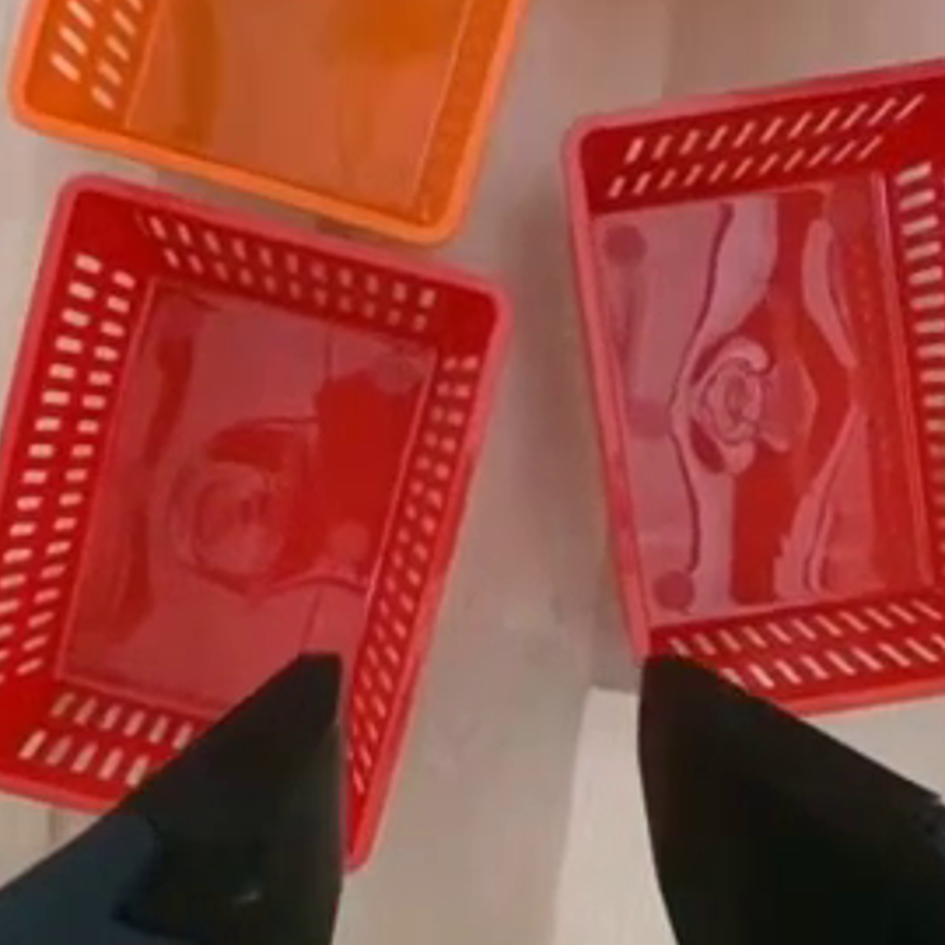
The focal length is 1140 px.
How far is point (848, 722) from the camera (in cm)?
34.1
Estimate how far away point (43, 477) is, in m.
0.296
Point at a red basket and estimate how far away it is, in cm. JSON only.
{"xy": [813, 218], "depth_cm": 32.7}
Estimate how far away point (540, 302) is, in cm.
32.9
